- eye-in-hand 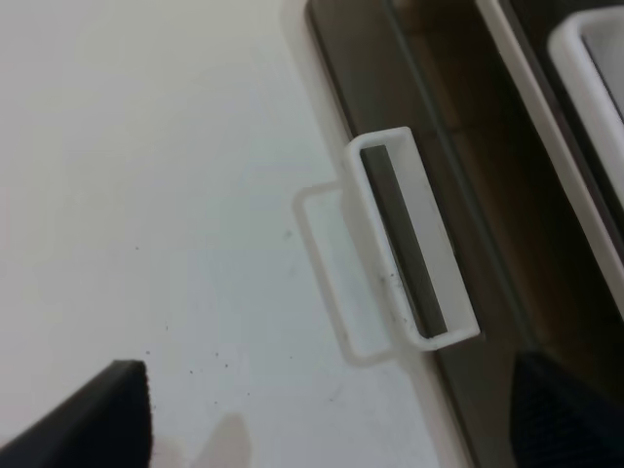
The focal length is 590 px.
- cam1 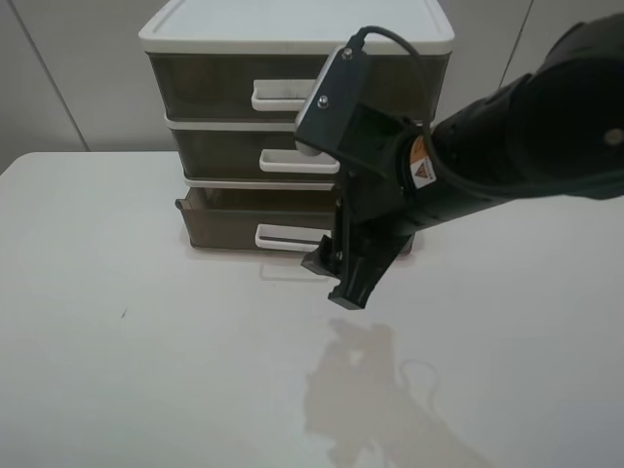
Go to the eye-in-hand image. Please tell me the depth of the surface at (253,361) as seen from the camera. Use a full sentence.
The estimated depth of the surface at (253,361) from the camera is 30.1 centimeters.
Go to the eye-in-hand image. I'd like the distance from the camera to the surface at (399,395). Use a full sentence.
The surface at (399,395) appears at a camera distance of 32.2 centimeters.
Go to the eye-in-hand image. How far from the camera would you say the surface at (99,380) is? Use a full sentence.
The distance from the camera to the surface at (99,380) is 10.5 centimeters.
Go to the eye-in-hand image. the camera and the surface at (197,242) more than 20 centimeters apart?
Yes.
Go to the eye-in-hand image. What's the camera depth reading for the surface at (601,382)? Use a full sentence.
From where the picture was taken, the surface at (601,382) is about 24.8 centimeters away.
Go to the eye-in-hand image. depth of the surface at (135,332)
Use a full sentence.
The distance from the camera to the surface at (135,332) is 28.5 centimeters.
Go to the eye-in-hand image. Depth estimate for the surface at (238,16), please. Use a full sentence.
The range from the camera to the surface at (238,16) is 33.9 centimeters.
